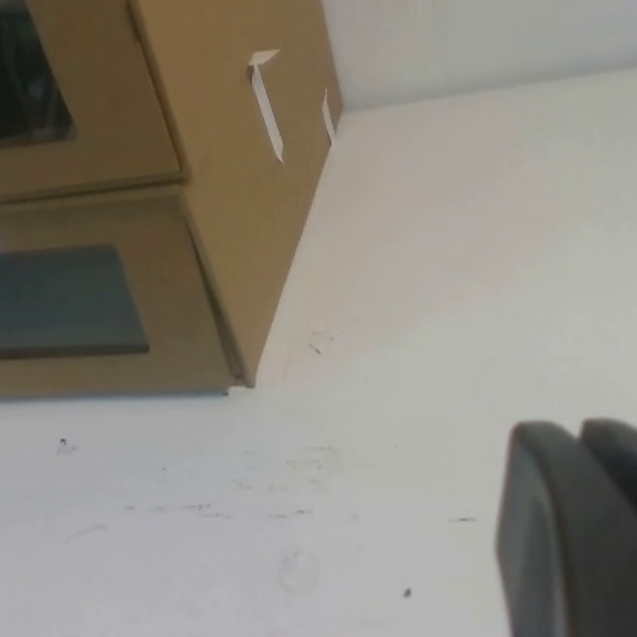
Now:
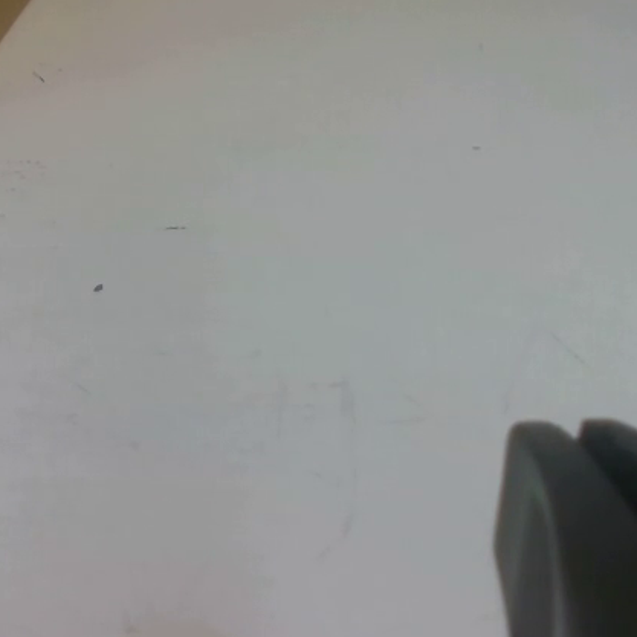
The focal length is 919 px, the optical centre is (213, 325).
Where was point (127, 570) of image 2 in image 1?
out of view
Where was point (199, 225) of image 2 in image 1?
[486, 514]
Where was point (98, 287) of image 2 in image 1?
[407, 592]
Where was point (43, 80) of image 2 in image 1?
[319, 351]
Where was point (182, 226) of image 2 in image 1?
[471, 517]
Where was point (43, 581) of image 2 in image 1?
out of view
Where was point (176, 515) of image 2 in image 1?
out of view
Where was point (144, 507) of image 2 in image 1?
out of view
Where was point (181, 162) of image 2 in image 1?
[457, 439]
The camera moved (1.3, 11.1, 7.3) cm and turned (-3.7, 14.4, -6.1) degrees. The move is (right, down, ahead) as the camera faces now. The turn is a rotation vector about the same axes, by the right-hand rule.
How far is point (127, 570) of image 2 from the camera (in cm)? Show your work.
In image 1: out of view, so can't triangulate
Depth ≈ 26.2 cm
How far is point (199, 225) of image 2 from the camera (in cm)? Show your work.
In image 1: (486, 514)
Lens distortion: small
Without the rotation = (486, 514) rotated by (3.7, -14.4, 6.1) degrees = (229, 461)
Disparity in y = 461 − 225 = 236 px
Pixels from centre = 461 − 325 = 136 px
Depth = (focal length × move down − pixels from centre × move ahead) ÷ disparity = (919 × 11.1 − 136 × 7.3) ÷ 236 = (10200.9 − 992.8) ÷ 236 = 9208.1 ÷ 236 = 39.0 cm
